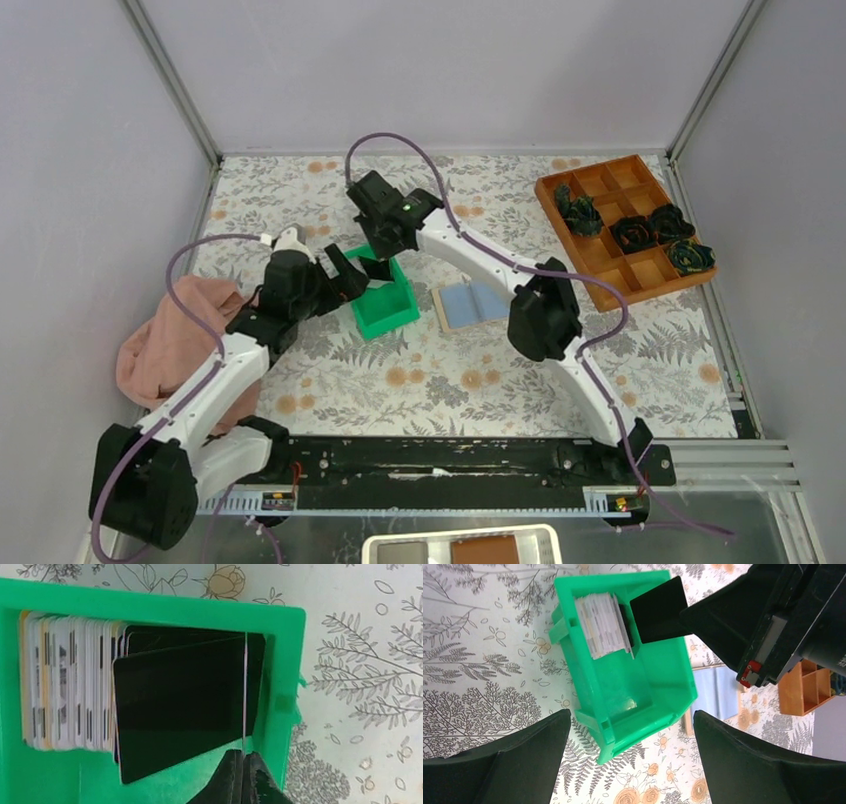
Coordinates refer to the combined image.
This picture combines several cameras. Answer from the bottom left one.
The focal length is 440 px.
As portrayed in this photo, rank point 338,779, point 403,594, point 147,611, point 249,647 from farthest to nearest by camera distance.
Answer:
point 338,779 > point 403,594 > point 249,647 > point 147,611

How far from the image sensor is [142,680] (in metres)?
0.174

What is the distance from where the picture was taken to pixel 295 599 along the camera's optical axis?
23.2 cm

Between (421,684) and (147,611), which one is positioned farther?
(421,684)

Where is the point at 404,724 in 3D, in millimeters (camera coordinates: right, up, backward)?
(109, -23, -240)

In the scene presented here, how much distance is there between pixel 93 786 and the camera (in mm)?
259

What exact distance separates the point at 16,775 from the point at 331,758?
0.161m

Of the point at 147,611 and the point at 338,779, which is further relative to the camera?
the point at 338,779

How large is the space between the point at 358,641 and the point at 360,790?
8.6cm

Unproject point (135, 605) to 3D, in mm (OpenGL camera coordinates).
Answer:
(-27, 27, -161)

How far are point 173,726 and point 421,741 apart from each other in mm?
147

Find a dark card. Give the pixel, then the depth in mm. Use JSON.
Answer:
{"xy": [182, 703], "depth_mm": 184}

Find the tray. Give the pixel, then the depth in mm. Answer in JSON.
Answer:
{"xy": [116, 594], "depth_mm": 161}

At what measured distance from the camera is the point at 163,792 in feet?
0.843

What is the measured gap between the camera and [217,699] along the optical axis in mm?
190

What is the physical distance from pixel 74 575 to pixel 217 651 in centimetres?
10.0

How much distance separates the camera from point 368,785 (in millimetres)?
249

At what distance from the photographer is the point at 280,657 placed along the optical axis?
16.0cm

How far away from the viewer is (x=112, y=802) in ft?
0.853
